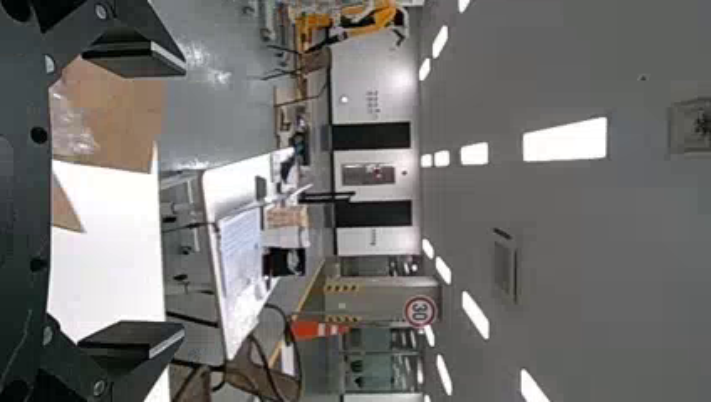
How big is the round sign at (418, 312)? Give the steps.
Real span ~ 45.3 cm
Edges: (405, 319), (435, 304)
Span in the image = sqrt((435 - 405)**2 + (319 - 304)**2) = 34 px
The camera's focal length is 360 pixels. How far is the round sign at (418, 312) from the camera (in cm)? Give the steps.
Distance from the camera = focal length * real span / span in the image = 360 * 45.3 / 34 = 479.6 cm
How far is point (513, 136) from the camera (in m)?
3.921
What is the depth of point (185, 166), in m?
2.391
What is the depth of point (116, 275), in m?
0.490
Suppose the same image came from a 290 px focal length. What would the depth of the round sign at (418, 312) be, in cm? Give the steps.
Distance from the camera = focal length * real span / span in the image = 290 * 45.3 / 34 = 386.4 cm
